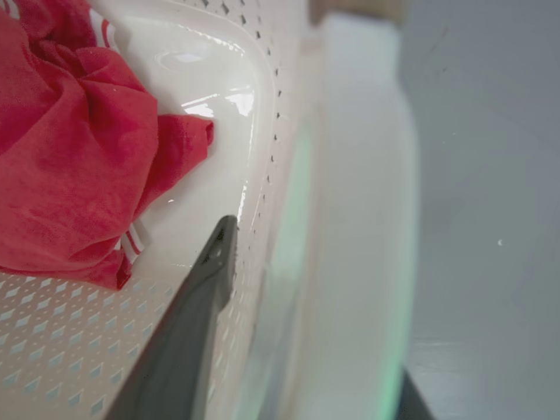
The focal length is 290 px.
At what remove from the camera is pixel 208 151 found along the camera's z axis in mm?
233

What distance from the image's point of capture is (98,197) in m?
0.181

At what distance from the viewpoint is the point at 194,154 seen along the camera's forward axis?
0.731 feet

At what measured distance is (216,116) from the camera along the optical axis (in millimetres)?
219

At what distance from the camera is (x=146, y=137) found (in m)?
0.191

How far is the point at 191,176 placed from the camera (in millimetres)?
243

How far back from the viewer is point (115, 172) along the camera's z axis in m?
0.186

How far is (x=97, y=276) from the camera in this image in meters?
0.221

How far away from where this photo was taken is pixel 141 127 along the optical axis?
189mm
